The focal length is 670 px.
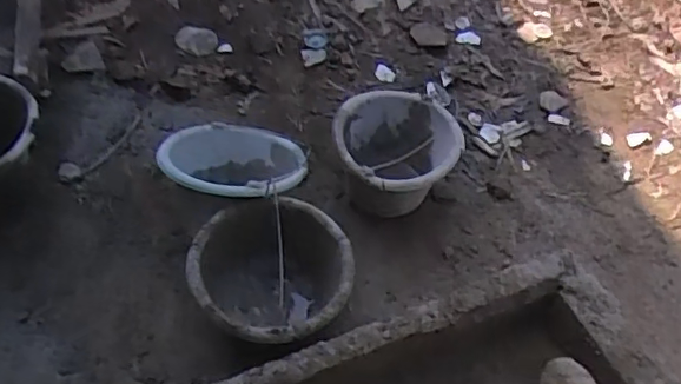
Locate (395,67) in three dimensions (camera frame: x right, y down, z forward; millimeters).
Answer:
(131, -298, 1598)

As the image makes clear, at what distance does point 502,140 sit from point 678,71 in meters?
0.53

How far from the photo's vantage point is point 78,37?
1591 mm

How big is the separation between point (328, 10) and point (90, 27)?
0.59 m

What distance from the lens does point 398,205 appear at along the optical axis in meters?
1.32

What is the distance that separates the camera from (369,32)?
1658 mm

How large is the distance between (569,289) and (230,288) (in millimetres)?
563

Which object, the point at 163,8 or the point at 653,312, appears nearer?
the point at 653,312

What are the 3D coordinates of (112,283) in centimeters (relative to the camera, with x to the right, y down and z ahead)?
(-41.2, 16.5, 120.3)

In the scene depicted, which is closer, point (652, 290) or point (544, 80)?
point (652, 290)

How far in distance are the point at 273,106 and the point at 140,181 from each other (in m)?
0.35

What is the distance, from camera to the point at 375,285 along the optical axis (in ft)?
3.98

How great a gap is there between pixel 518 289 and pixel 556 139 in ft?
1.71

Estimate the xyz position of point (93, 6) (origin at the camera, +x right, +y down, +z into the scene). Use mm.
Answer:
(-620, -466, 1675)

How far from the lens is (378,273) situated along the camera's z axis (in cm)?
122.2

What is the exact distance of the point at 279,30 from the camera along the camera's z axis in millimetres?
1648

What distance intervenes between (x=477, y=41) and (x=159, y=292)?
3.208 feet

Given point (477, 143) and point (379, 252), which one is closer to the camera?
point (379, 252)

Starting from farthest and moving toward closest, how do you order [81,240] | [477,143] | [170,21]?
[170,21] > [477,143] > [81,240]

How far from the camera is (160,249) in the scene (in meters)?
1.26

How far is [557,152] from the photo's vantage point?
144.6 centimetres

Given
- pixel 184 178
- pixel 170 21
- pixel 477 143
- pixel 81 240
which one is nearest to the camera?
pixel 184 178

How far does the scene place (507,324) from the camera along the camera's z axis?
107.5cm
